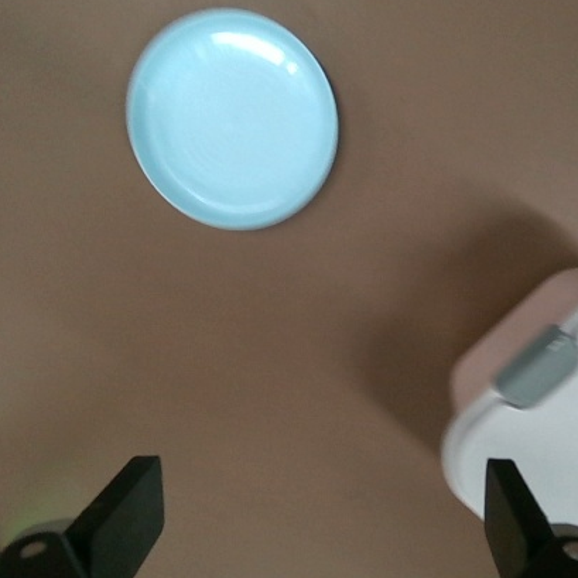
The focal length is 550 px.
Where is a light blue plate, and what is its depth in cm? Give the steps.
Location: (232, 112)
Edge pixels: (232, 10), (232, 228)
Apparent size = 228 − 10 = 218 px
Real size ≈ 18.8 cm
Distance = focal length × real size ÷ apparent size = 550 × 18.8 ÷ 218 = 47.4 cm
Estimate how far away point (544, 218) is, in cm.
52.5
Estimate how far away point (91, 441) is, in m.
0.60
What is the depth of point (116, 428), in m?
0.59
